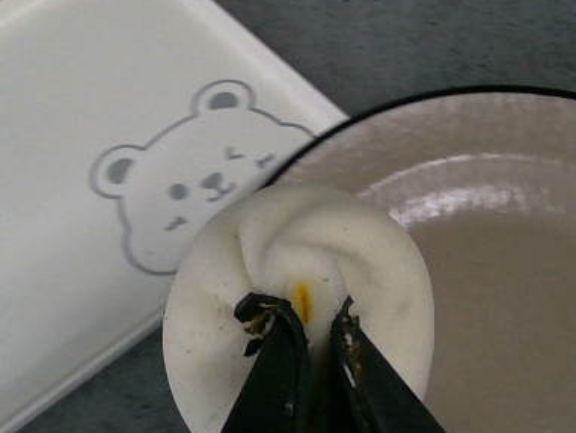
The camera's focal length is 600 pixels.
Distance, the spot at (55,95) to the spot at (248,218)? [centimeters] The distance of the spot at (55,95) from the spot at (248,218) is about 29.8 cm.
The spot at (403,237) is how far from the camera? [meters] The spot at (403,237) sits 0.116 m from the camera.
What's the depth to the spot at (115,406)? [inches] The z-distance from the camera to the spot at (115,406) is 10.0 in.
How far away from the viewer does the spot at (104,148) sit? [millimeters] The spot at (104,148) has a depth from the camera of 336 mm.
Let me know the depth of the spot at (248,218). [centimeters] The estimated depth of the spot at (248,218) from the camera is 11.2 cm.
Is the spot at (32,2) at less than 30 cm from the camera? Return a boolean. false
